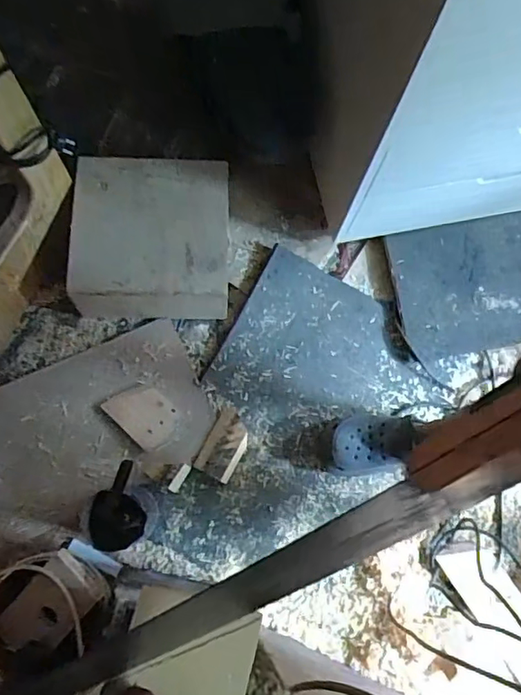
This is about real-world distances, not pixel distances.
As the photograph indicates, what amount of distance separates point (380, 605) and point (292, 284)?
0.673 meters

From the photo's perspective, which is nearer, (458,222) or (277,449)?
(277,449)

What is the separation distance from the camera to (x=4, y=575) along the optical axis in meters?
0.820

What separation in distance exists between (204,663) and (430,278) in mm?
1037

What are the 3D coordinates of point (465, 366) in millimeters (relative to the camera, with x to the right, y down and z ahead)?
(448, 42, 1185)

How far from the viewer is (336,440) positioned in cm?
105.4

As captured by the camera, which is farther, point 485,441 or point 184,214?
point 184,214

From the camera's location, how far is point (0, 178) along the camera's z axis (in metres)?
1.280

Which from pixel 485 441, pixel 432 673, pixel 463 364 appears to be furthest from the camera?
pixel 463 364

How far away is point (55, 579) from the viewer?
813mm

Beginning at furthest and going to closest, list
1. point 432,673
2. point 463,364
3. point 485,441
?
1. point 463,364
2. point 432,673
3. point 485,441

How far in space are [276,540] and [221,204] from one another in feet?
2.284

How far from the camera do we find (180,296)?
1.056 meters

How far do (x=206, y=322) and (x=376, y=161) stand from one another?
1.631ft

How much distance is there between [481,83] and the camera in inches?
29.68

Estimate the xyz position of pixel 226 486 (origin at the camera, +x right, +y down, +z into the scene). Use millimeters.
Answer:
(-66, 276, 1076)

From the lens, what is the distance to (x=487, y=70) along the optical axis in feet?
2.392

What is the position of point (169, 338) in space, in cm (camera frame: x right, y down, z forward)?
(-19.7, -1.9, 117.5)

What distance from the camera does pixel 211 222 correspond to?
114.1 cm

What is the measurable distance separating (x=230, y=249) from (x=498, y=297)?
609 millimetres

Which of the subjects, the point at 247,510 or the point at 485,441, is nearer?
the point at 485,441

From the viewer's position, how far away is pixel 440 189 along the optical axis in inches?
41.44

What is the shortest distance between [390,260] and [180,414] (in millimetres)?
571
